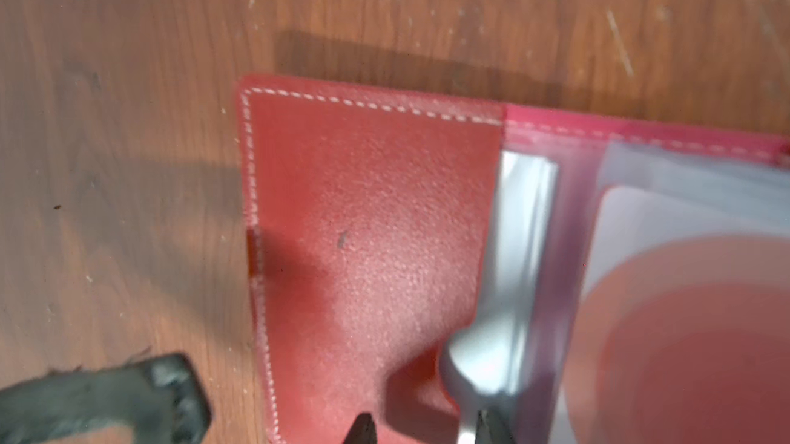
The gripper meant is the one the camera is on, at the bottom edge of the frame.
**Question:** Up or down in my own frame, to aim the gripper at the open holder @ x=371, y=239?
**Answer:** up

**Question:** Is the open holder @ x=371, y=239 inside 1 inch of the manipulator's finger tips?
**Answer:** no

